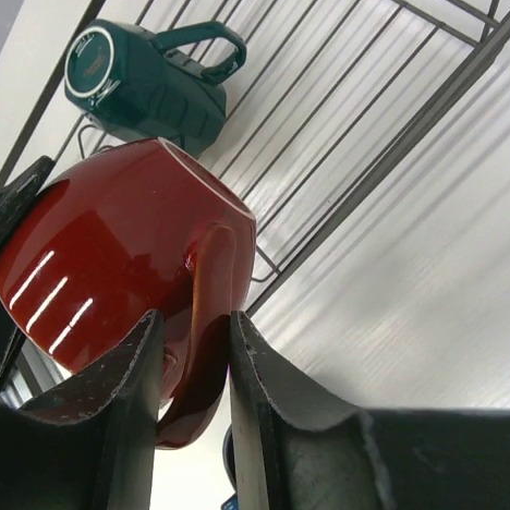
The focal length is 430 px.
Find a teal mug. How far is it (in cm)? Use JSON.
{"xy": [136, 86], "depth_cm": 28.2}
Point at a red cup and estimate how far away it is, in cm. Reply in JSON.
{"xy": [136, 231], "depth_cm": 14.9}
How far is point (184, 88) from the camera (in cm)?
31.1
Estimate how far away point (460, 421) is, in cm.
3.4
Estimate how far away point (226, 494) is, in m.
0.370
